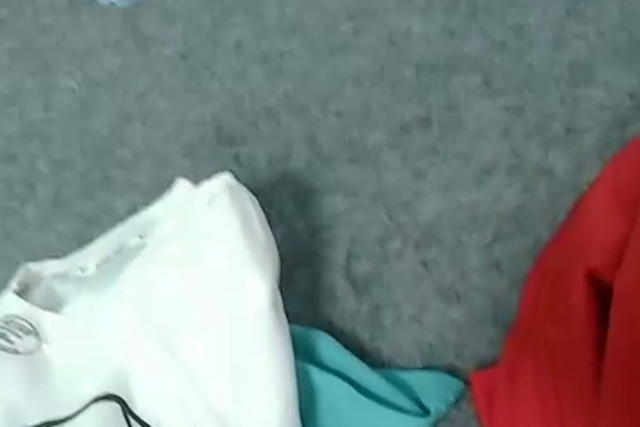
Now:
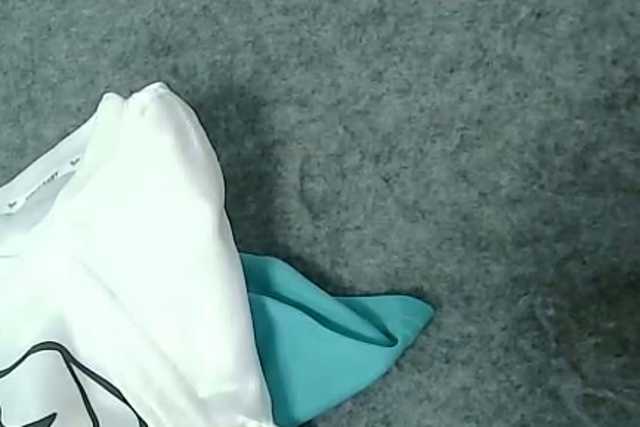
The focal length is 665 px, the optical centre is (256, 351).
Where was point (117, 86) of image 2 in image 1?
[185, 170]
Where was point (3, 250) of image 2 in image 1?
[73, 309]
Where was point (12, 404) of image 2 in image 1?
out of view
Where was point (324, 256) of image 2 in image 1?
[364, 330]
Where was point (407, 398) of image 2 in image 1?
out of view
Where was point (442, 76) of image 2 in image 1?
[480, 177]
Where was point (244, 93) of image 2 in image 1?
[297, 181]
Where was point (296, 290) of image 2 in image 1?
[338, 360]
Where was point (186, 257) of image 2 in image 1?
[241, 324]
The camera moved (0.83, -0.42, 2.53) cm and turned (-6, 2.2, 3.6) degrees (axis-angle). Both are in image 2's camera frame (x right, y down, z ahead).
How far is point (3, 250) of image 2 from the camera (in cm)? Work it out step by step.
Match in image 1: (73, 309)
Lens distortion: small
Corrected for the turn = (73, 309) rotated by (6, -2.2, -3.6) degrees = (38, 250)
Parallax in x = 38 − 3 = 35 px
Pixels from centre = 38 − 256 = -218 px
Depth = (focal length × move right − pixels from centre × move ahead) / parallax = (665 × 0.83 − (-218) × 2.53) / 35 = (551.95 − (-551.54)) / 35 = 1103.49 / 35 = 31.5 cm
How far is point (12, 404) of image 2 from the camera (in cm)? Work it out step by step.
Match in image 1: out of view, so can't triangulate
Depth ≈ 27.2 cm
